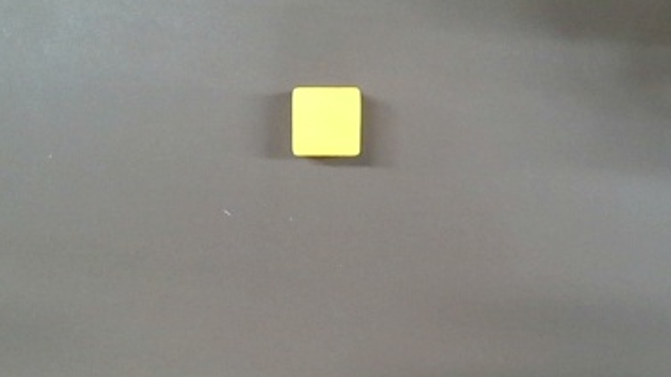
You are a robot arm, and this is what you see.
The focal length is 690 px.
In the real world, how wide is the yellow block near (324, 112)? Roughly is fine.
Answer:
5 cm.
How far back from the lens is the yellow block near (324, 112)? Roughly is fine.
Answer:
51 cm.
